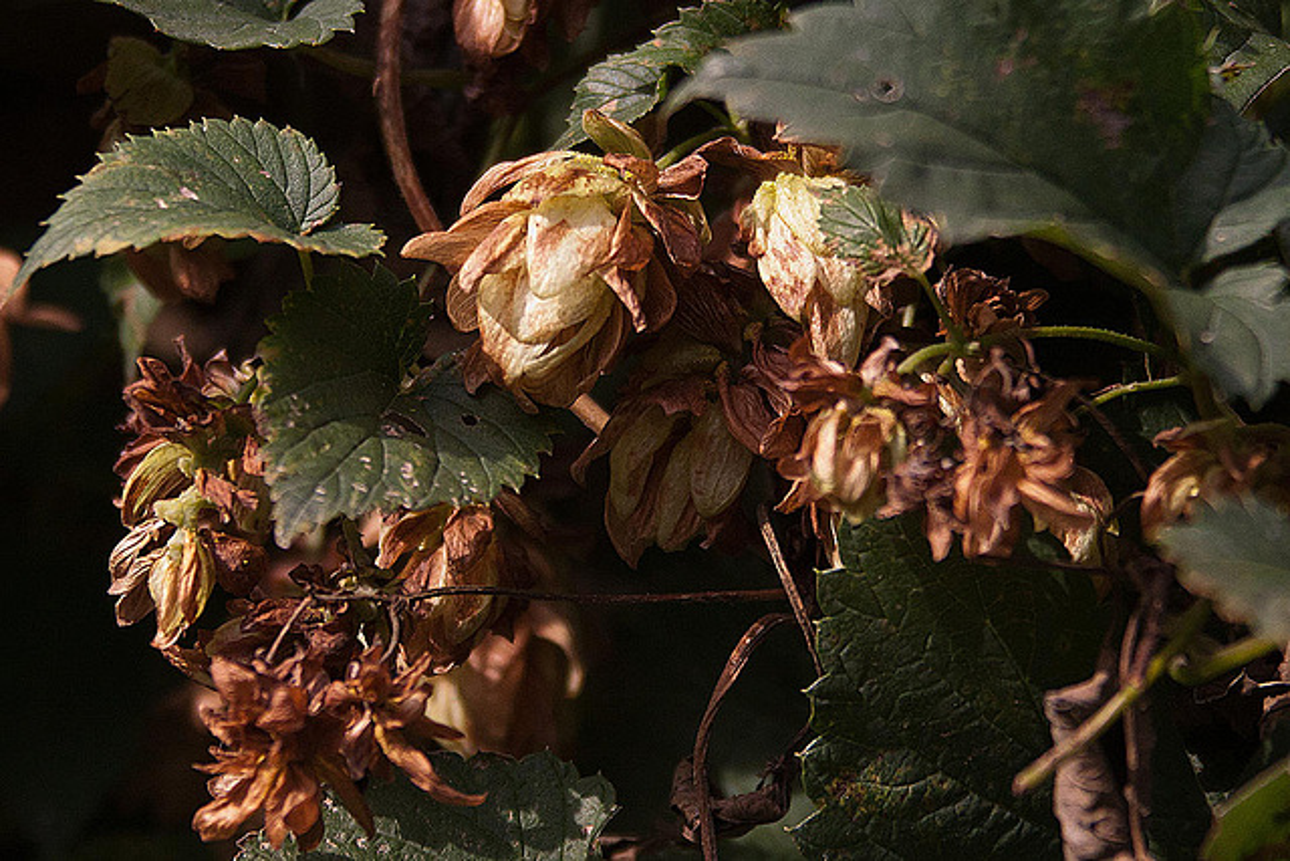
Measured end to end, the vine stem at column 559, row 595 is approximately 6.3 cm.
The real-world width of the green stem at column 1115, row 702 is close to 0.2 cm.
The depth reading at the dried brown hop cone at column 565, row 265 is 23.5 cm.
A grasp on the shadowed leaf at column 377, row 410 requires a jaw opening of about 3.8 cm.
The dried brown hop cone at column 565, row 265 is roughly 3.8 cm across.
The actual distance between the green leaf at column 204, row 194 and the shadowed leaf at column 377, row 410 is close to 3.6 cm.
